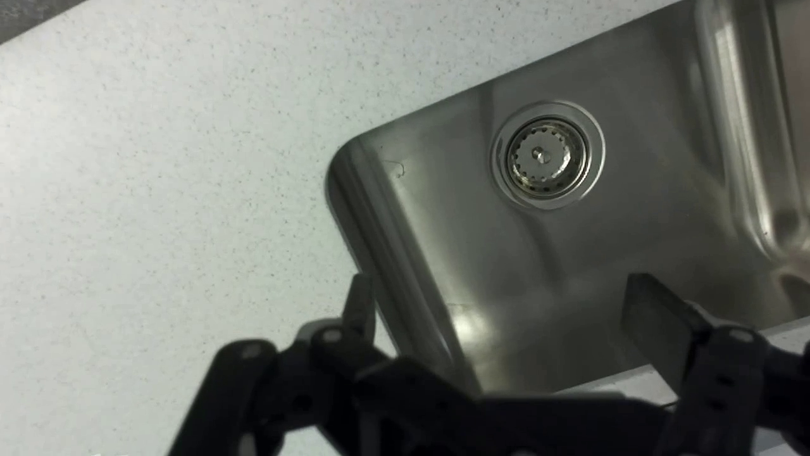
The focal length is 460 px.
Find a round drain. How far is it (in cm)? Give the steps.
Pixel: (549, 143)
Endpoints: (492, 155), (604, 155)
Span in the image = 604 − 492 = 112 px
Real span ≈ 11.6 cm
Distance from the camera = focal length × real span ÷ span in the image = 460 × 11.6 ÷ 112 = 47.6 cm
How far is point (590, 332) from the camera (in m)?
0.523
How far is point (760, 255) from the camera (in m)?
0.476
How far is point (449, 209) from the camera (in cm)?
50.9
